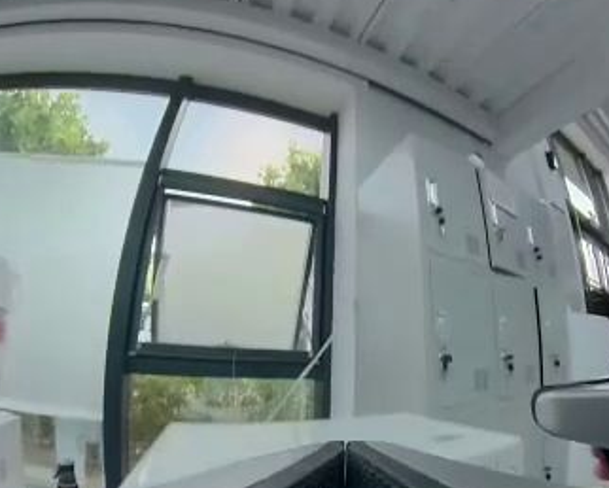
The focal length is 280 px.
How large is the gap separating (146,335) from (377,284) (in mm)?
1036

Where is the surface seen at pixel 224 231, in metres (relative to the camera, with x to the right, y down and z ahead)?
(-0.410, -0.068, 1.474)

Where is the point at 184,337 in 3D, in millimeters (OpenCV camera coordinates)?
(-589, 432, 1293)

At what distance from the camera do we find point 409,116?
67.18 inches

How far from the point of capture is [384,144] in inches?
60.04

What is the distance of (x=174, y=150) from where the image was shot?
59.41 inches

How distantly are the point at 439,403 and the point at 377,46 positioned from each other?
198.2cm

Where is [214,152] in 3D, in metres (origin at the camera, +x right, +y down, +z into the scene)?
(-0.493, -0.510, 1.576)

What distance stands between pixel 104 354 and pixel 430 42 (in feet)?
7.936

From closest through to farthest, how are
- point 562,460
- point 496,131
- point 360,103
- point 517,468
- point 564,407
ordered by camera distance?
point 564,407
point 517,468
point 562,460
point 360,103
point 496,131

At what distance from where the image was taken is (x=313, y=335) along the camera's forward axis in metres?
1.303

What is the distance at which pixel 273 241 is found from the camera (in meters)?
1.531

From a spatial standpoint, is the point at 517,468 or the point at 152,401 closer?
the point at 517,468

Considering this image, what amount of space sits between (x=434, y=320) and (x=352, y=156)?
99.5cm

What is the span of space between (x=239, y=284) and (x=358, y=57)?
4.737 feet

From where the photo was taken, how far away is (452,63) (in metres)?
1.659

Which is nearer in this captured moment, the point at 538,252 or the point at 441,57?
the point at 538,252

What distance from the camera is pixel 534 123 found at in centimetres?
161.9

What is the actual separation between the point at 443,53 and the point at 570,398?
214.7 centimetres

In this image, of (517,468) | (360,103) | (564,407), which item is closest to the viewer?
(564,407)

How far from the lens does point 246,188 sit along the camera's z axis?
1483mm

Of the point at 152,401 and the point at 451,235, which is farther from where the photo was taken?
the point at 152,401

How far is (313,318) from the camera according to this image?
133.5 cm
